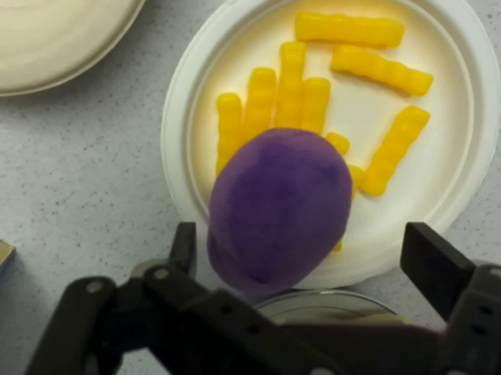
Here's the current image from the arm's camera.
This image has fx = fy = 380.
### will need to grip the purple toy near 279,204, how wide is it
Best guess: 7.6 cm.

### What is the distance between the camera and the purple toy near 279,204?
It's roughly 14.6 cm from the lens.

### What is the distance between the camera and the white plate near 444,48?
Depth: 18.8 cm.

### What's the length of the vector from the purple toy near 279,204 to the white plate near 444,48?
The distance is about 12.3 cm.

